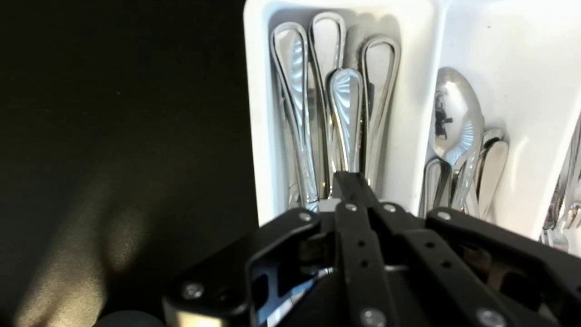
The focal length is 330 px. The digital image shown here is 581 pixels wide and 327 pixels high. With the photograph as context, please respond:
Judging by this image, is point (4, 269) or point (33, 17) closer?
point (33, 17)

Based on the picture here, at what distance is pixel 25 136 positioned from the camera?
0.215 metres

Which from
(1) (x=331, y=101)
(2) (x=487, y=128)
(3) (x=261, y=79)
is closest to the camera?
(3) (x=261, y=79)

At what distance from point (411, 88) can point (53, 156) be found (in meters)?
0.235

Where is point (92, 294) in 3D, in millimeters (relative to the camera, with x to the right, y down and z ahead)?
(-161, 105, 268)

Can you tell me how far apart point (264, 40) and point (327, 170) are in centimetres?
8.9

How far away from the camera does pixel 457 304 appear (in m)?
0.073

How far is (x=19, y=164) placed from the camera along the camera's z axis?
0.222 meters

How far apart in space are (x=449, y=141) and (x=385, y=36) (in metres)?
0.085

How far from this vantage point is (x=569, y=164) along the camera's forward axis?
0.806 feet

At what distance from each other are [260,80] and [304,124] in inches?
1.65

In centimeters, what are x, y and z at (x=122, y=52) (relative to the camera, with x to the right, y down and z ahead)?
(-10.3, -6.8, 20.2)

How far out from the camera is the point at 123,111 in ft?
0.708

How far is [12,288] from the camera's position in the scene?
0.848ft

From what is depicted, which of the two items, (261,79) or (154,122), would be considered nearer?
(261,79)

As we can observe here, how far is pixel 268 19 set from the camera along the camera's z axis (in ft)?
0.577

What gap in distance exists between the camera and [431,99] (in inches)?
7.81

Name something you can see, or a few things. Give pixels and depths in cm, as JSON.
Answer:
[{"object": "spoon", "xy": [459, 117], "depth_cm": 22.3}]
